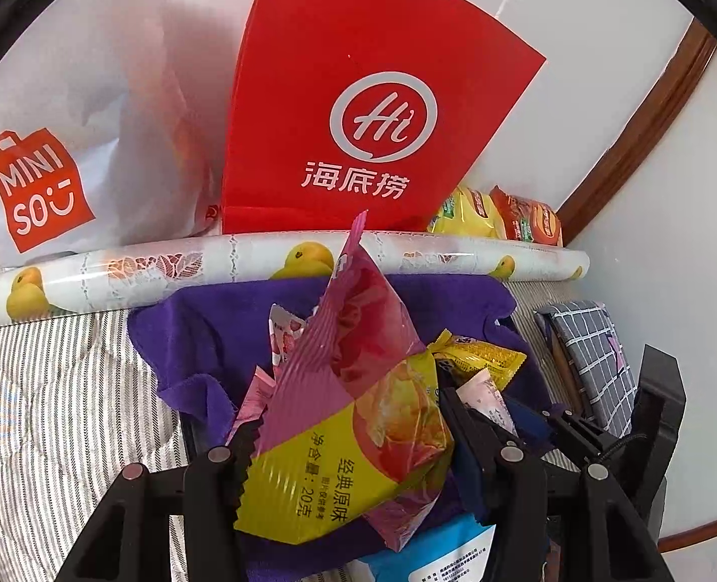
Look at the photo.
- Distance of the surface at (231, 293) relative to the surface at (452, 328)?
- Best guess: 0.217 m.
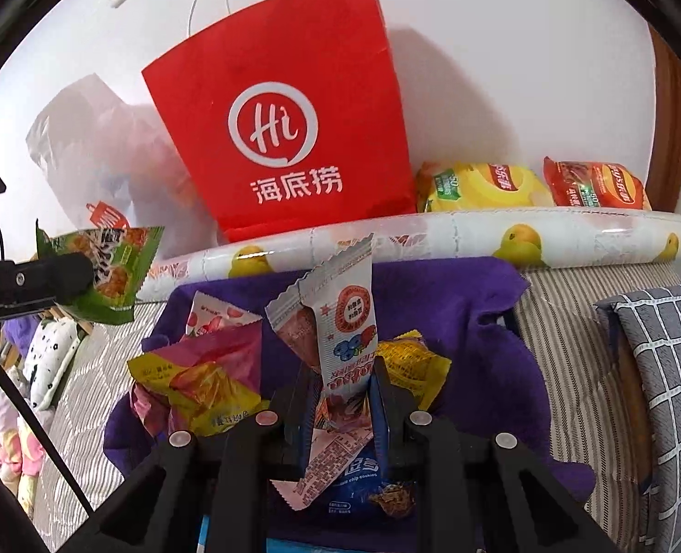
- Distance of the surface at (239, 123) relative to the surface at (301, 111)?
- Best guess: 0.060 m.
